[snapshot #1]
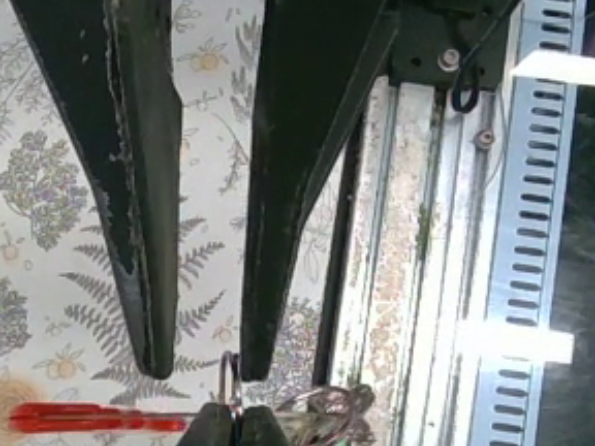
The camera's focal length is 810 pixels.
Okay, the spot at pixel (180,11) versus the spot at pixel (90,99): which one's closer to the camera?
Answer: The spot at pixel (90,99), by the look of it.
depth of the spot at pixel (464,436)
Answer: Around 19.2 inches.
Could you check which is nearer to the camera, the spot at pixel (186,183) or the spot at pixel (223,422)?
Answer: The spot at pixel (223,422) is closer to the camera.
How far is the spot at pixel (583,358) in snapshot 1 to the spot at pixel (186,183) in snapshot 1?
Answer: About 10.6 inches.
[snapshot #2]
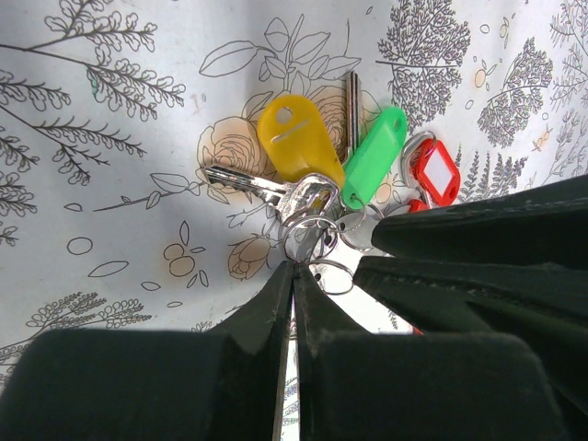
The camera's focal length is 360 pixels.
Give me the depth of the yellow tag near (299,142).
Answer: Close to 4.8 inches.
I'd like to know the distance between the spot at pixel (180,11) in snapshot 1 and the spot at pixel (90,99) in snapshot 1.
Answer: I get 17.0 inches.
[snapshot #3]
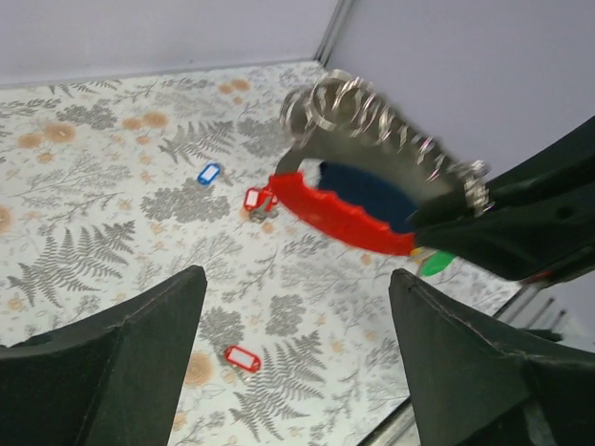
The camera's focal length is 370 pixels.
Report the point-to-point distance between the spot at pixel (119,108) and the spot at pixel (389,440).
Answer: roughly 25.8 inches
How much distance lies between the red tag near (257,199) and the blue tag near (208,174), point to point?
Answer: Estimated: 3.5 inches.
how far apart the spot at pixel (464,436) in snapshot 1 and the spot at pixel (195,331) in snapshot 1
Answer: I get 7.0 inches.
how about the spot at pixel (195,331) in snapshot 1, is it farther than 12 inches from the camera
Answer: Yes.
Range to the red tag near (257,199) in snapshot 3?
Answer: The camera is 24.1 inches from the red tag near (257,199) in snapshot 3.
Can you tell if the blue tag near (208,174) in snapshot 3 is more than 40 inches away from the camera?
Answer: No.
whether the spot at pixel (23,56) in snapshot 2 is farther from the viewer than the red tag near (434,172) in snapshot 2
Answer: No.
